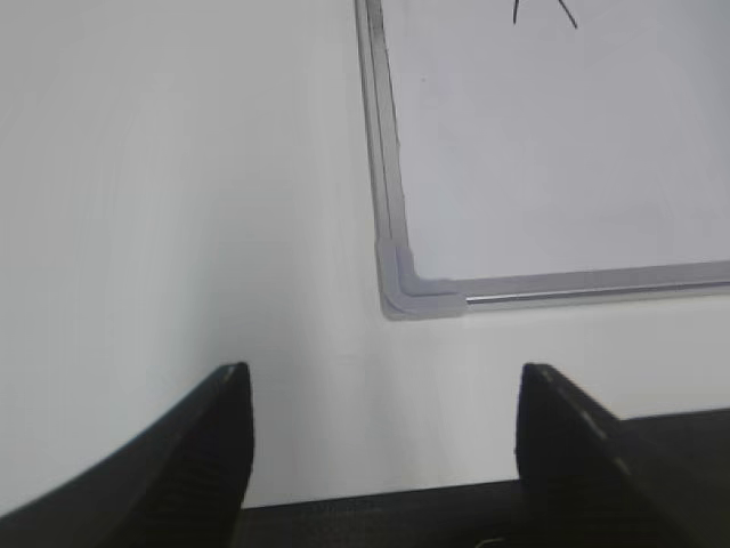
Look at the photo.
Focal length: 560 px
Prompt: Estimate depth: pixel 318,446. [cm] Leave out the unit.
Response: 29.9

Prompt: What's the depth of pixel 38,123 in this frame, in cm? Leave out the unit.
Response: 37.9

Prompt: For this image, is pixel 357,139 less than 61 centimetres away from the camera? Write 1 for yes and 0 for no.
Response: 1

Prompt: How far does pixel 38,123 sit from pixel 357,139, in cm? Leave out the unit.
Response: 21.4

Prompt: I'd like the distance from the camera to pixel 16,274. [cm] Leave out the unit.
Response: 33.8

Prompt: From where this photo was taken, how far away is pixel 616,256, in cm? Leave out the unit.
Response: 33.8

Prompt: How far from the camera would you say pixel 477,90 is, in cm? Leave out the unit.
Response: 38.5

